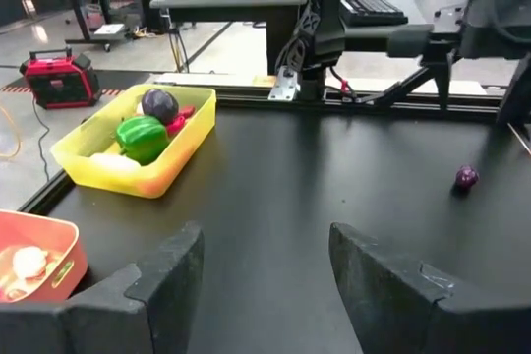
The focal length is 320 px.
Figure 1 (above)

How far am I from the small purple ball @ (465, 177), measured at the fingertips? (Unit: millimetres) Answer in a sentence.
From the fingertips, the distance to the small purple ball @ (465, 177) comes to 438 millimeters.
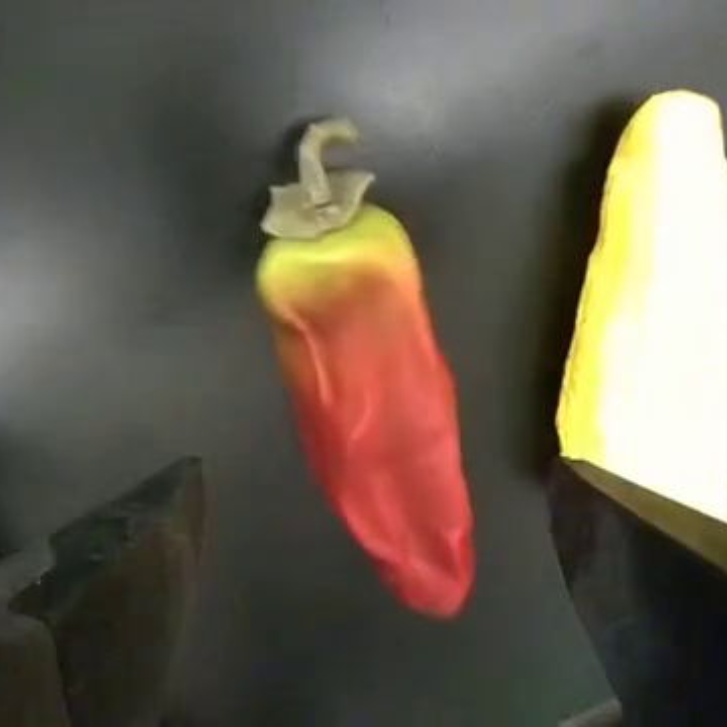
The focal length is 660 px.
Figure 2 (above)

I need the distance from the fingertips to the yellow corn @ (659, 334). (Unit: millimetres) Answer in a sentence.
The yellow corn @ (659, 334) is located 85 millimeters from the end effector's fingertips.
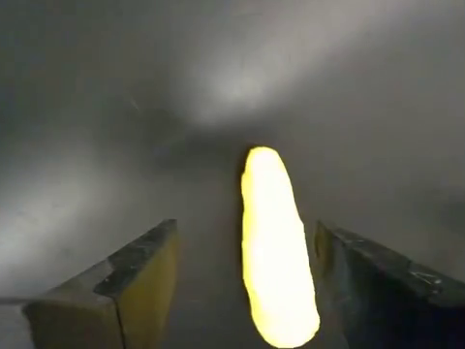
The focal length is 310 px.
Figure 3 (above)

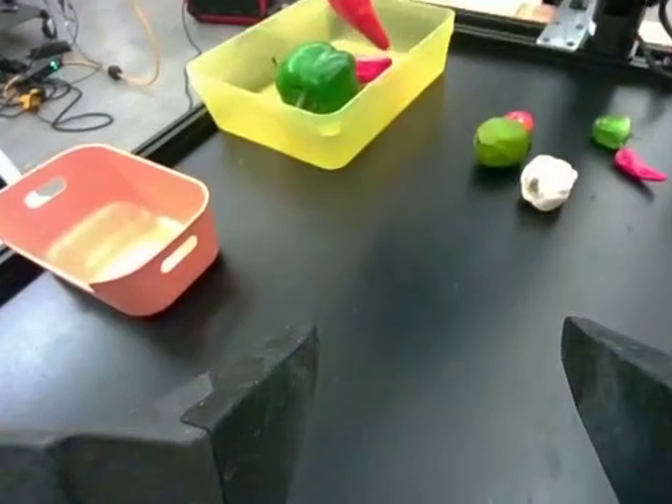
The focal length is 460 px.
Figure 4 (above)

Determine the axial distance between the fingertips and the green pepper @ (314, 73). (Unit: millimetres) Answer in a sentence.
The gripper's remaining advance to be level with the green pepper @ (314, 73) is 373 millimeters.
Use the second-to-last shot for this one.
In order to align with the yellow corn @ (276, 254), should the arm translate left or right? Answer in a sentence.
With respect to the fingers, the yellow corn @ (276, 254) is located on the right.
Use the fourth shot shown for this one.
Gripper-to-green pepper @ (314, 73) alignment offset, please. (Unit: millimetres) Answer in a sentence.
To line the gripper up with the green pepper @ (314, 73), it should move 96 millimeters left and 72 millimeters up.
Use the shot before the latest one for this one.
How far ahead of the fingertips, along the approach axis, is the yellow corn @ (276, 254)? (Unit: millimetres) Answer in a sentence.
Ignoring sideways offset, the yellow corn @ (276, 254) is ahead of the fingertips along the gripper's pointing direction by 55 millimeters.
